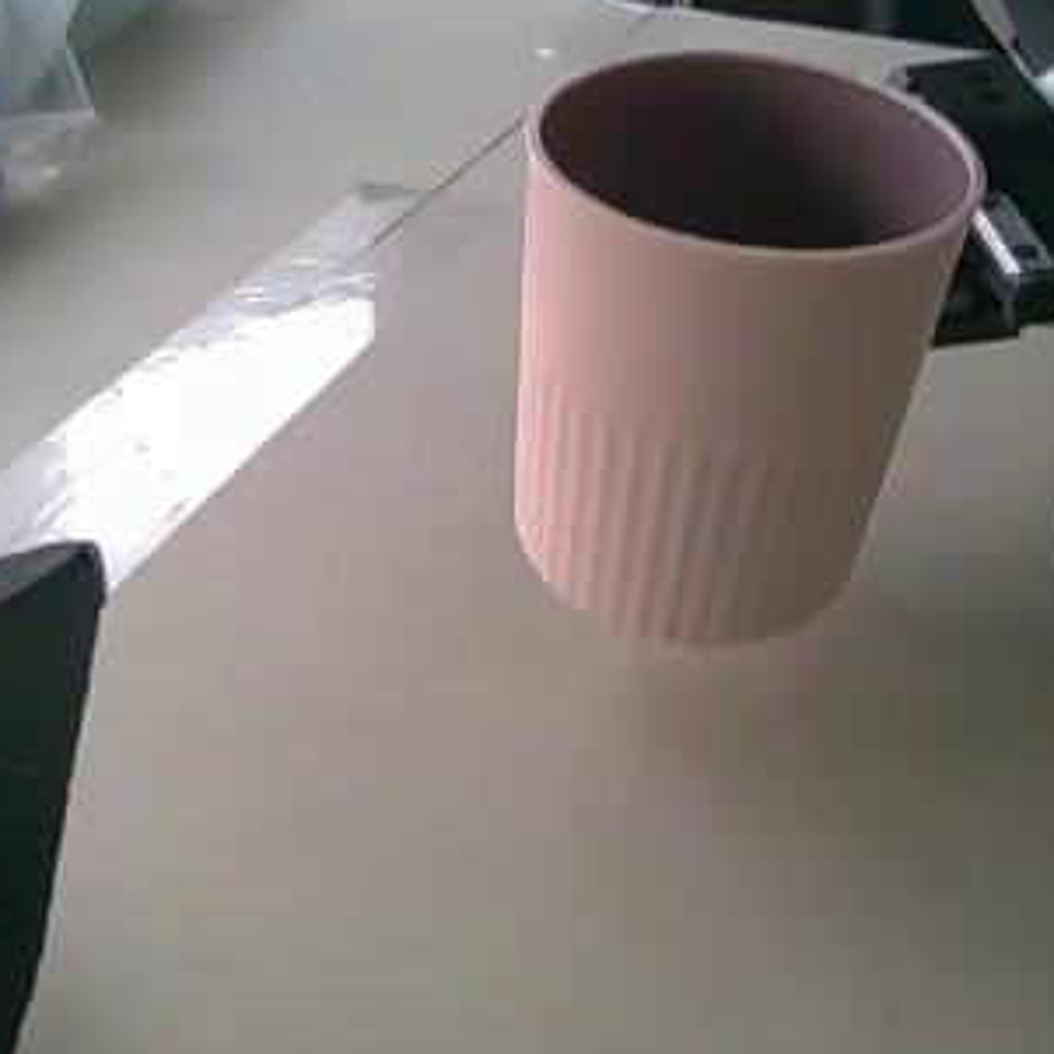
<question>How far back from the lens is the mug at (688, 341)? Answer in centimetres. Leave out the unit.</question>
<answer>24.2</answer>
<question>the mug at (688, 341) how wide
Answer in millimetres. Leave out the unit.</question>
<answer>77</answer>
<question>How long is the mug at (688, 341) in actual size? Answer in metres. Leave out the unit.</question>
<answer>0.123</answer>
